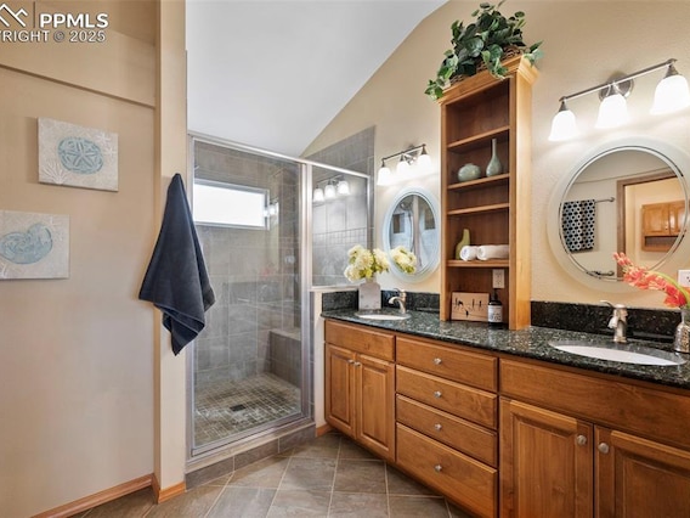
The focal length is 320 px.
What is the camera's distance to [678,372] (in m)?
1.06

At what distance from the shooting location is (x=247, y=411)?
247 cm

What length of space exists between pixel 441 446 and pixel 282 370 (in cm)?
153

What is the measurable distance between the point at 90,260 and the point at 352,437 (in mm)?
1937

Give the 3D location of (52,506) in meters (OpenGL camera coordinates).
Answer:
(-1.47, -1.25, -1.59)

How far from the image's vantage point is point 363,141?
301cm

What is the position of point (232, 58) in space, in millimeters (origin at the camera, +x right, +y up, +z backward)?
(-905, 1611, -2546)

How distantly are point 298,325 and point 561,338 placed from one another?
1.75 meters

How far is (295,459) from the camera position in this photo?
2101mm

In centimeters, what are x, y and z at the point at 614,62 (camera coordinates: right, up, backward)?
(138, 101, -162)

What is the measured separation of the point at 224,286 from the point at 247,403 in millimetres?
986

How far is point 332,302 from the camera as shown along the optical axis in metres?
2.53

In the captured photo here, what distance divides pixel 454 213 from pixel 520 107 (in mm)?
687

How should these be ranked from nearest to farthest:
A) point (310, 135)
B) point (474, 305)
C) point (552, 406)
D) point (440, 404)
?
point (552, 406) → point (440, 404) → point (474, 305) → point (310, 135)

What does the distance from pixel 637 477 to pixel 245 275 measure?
96.3 inches

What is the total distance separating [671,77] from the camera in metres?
1.38

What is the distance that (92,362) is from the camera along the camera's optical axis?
1.71 meters

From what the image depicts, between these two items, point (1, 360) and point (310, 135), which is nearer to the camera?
point (1, 360)

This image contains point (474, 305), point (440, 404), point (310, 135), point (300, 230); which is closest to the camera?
point (440, 404)

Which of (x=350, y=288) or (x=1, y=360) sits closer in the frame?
(x=1, y=360)

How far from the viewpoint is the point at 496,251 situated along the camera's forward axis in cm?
193

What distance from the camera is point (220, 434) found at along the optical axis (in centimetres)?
214

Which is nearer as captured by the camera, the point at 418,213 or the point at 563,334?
the point at 563,334
